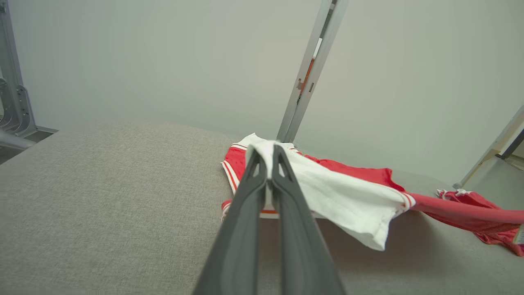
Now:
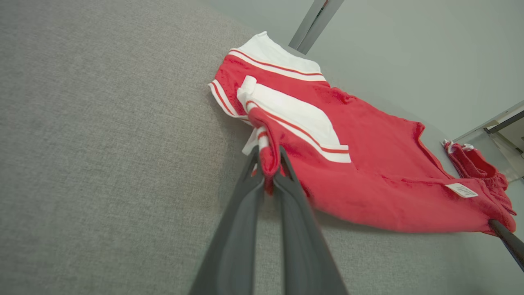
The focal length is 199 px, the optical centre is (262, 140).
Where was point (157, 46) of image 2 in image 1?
[171, 179]
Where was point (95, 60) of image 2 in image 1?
[130, 203]
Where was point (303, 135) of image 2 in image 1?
hidden
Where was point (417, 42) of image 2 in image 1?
[382, 109]
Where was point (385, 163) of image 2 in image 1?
hidden
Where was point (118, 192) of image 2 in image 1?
out of view
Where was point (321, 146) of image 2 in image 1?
hidden
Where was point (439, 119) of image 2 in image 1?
[436, 164]
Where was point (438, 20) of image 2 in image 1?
[391, 90]
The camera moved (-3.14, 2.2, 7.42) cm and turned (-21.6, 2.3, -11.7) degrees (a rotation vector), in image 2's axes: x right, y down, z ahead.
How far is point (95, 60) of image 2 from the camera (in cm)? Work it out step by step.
Same point in image 1: (130, 203)
Lens distortion: too large to triangulate
Estimated depth ≈ 17.8 cm
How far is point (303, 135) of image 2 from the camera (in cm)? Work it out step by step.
Same point in image 1: hidden, so can't triangulate
Estimated depth ≈ 21.4 cm
